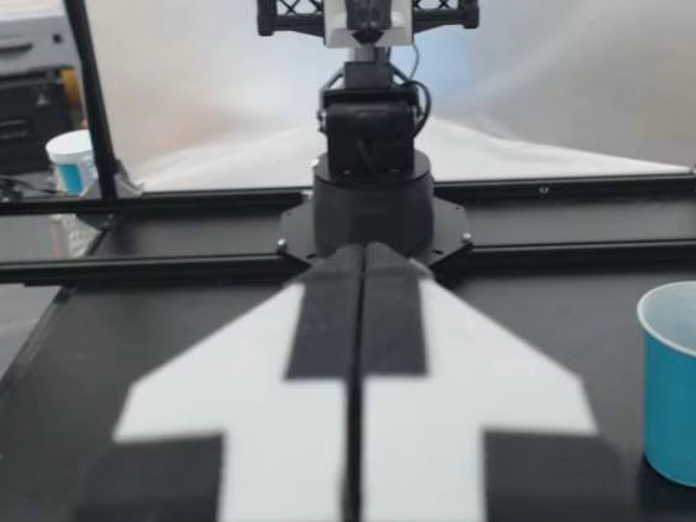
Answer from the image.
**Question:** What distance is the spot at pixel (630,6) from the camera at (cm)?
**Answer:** Estimated at 91.0 cm.

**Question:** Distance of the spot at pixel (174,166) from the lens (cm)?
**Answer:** The camera is 98.5 cm from the spot at pixel (174,166).

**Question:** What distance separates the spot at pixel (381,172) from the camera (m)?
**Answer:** The depth is 0.773 m.

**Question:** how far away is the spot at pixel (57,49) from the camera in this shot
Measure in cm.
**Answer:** Maybe 290.2 cm.

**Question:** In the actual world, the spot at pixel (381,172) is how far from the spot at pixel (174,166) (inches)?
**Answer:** ~12.9 in

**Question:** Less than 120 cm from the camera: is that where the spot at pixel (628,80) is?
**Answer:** yes

